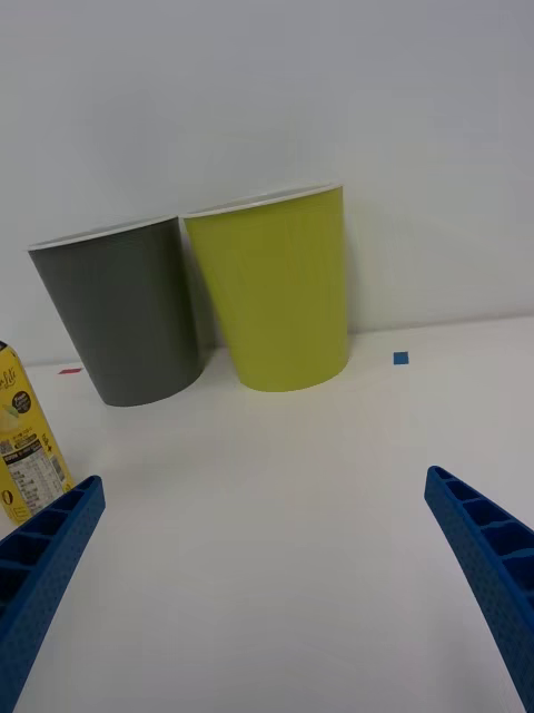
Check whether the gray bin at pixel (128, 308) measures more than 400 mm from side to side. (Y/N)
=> N.
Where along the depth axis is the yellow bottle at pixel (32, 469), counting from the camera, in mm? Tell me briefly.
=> 382 mm or so.
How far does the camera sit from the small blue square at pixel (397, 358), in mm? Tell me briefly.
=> 590 mm.
